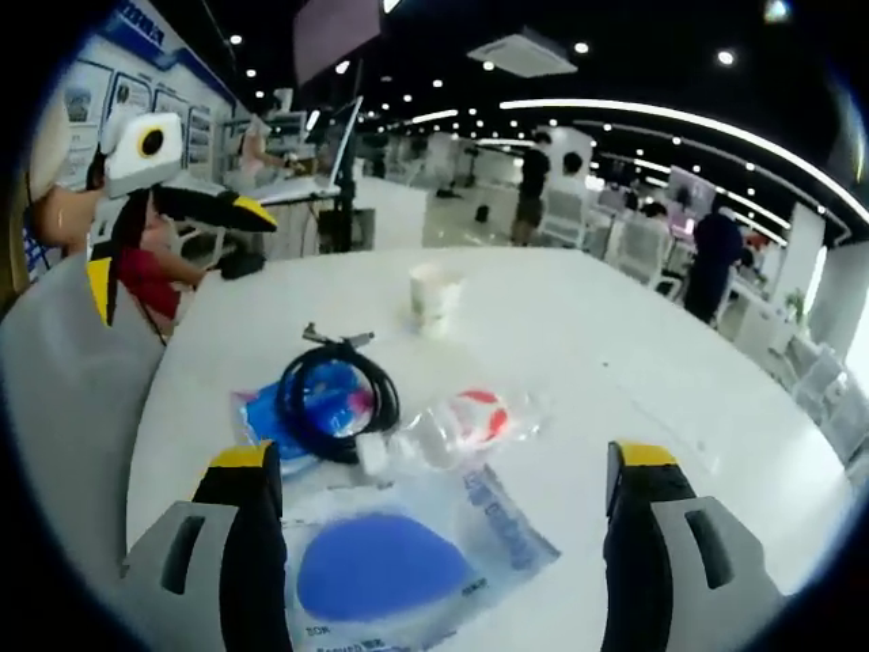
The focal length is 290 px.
### Teleop here, how wide is the white paper cup located at column 429, row 288 so I can set the jaws (centimeters)? Number only.
5.8

### Figure out the length of the white paper cup located at column 429, row 288. Use centimeters. Number only.
9.5

### Would you say the white paper cup located at column 429, row 288 or the blue-and-white wipes pack located at column 394, row 564 is farther from the camera?
white paper cup

### I'm wondering how far the white paper cup located at column 429, row 288 is from the blue-and-white wipes pack located at column 394, row 564. Use centimeters. Number only.
28.1

